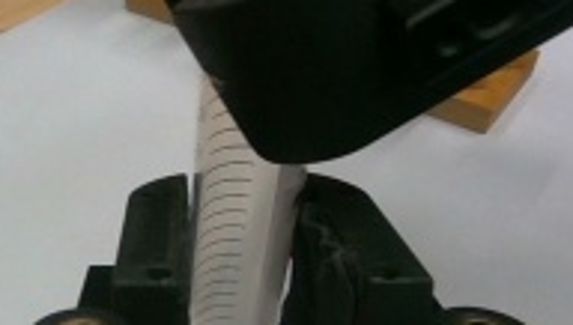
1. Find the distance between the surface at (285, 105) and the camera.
It's about 6.8cm away.
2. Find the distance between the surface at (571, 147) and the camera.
It's about 33.4cm away.
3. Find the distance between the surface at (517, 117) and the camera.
It's about 35.1cm away.
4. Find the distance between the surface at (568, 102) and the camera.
It's about 36.4cm away.
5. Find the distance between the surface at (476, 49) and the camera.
It's about 6.9cm away.
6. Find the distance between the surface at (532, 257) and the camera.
It's about 27.5cm away.
